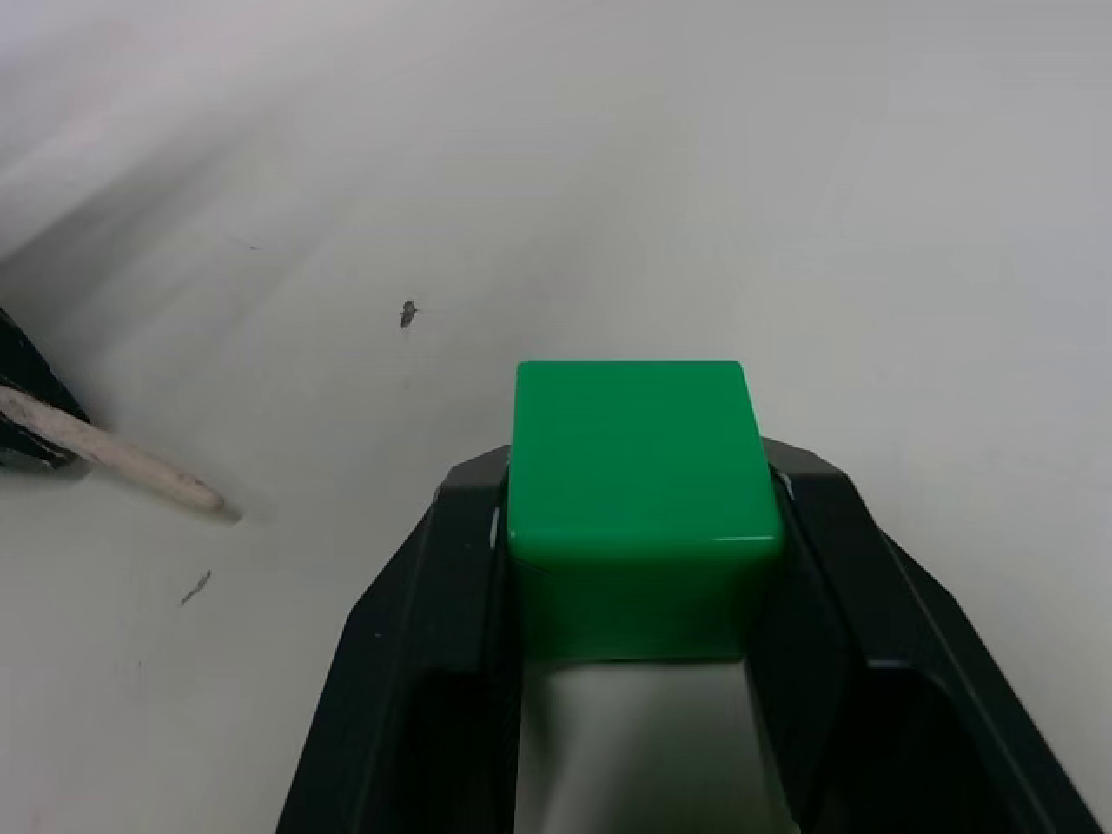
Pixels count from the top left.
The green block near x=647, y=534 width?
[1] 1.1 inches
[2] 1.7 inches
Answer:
[1]
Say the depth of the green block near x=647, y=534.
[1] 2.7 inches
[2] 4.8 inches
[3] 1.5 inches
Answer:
[1]
